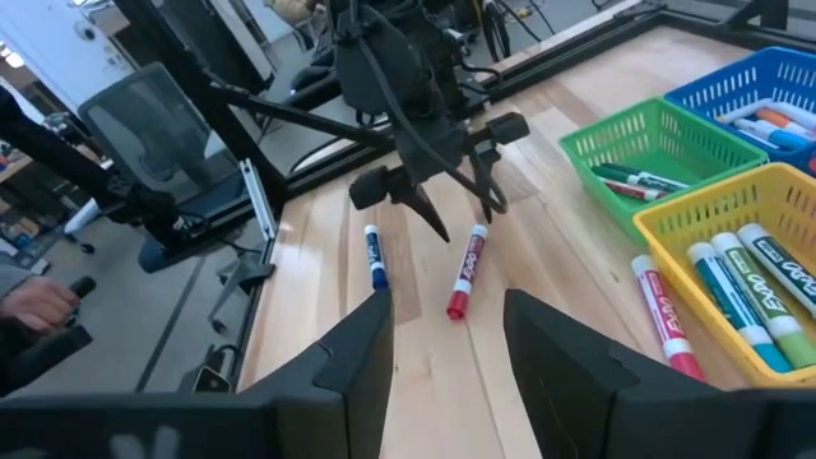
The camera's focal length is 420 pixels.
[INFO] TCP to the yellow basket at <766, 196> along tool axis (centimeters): 20.7
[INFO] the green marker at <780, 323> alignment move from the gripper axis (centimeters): 22.4 to the right / 9.0 down
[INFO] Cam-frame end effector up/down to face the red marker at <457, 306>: down
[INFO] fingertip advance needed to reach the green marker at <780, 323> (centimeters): 12.8
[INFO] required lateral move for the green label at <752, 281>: right
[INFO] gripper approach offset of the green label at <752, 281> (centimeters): 16.1
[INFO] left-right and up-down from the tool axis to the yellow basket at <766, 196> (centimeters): 26.2 to the right / 2.9 down
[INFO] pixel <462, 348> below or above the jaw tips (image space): below
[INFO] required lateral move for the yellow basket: right
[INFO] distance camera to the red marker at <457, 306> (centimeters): 39.4
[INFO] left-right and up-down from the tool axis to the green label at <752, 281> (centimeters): 22.9 to the right / 7.7 down
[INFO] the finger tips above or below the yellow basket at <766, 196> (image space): below
